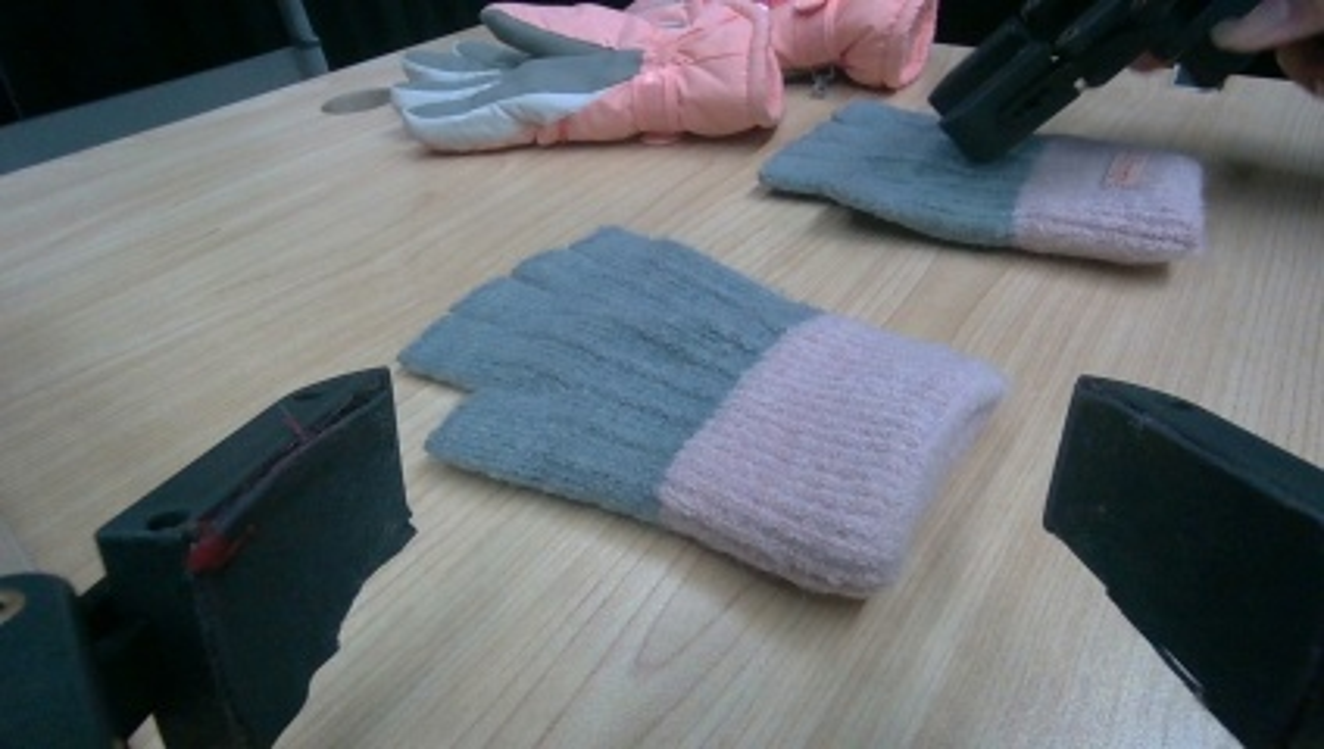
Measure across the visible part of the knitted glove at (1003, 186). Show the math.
Physical span ≈ 14.9 cm
Opposite edges: (783, 149), (1199, 220)
Span in the image = √((1199 − 783)² + (220 − 149)²) = 422 px
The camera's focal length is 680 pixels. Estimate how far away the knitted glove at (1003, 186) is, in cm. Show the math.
Depth = focal length × physical span / span in the image = 680 × 14.9 / 422 = 24.0 cm
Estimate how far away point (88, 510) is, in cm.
17.4
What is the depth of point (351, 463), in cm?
8.0
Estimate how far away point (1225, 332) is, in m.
0.197
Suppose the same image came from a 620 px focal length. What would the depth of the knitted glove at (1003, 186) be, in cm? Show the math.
Depth = focal length × physical span / span in the image = 620 × 14.9 / 422 = 21.9 cm
